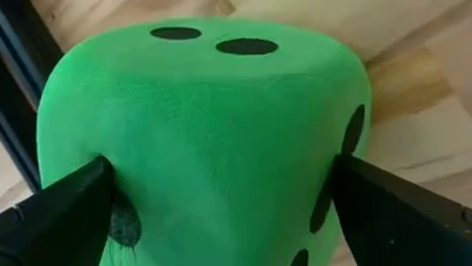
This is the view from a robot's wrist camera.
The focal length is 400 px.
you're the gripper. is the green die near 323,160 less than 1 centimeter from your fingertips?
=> No
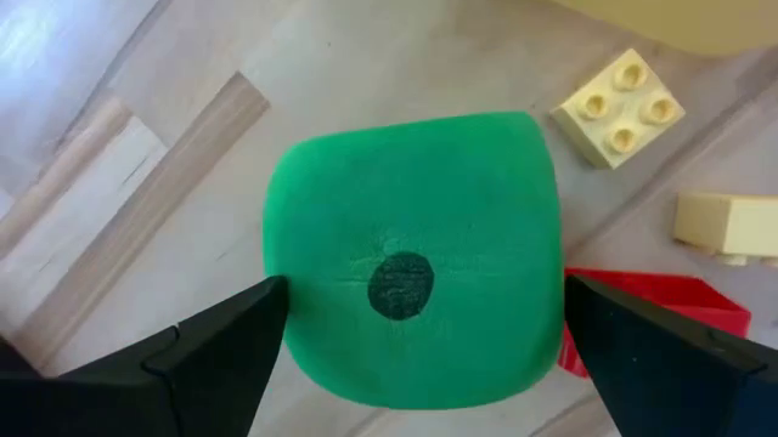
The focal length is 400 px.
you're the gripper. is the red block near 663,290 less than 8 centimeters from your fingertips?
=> No
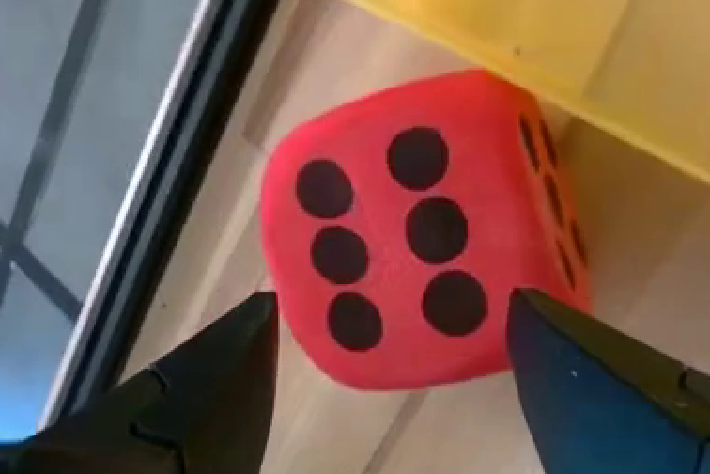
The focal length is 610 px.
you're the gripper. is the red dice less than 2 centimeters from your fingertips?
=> No
